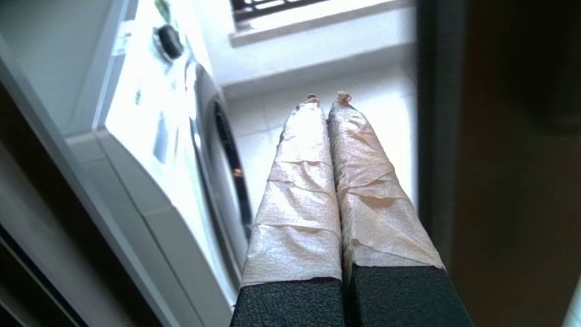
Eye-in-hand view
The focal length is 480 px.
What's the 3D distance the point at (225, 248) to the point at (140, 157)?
269mm.

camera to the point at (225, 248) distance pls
740mm.

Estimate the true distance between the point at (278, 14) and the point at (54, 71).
1275mm.

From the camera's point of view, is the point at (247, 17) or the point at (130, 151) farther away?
The point at (247, 17).

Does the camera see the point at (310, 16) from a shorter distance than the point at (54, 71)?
No.

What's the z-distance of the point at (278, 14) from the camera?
1794mm.

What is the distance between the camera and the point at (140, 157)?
516mm.

